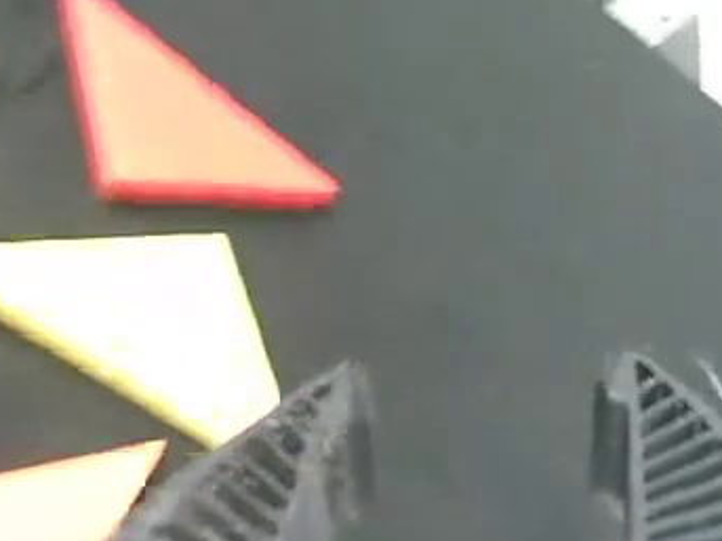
farther object (point (81, 274) | point (438, 230)) - Point (438, 230).
sensor-to-point (350, 32) distance - 0.33 m.
lens-to-point (154, 432) distance - 0.23 m.
depth order point (451, 236) vs point (57, 158) - farther - Point (451, 236).
camera depth of point (217, 154) - 0.28 m.
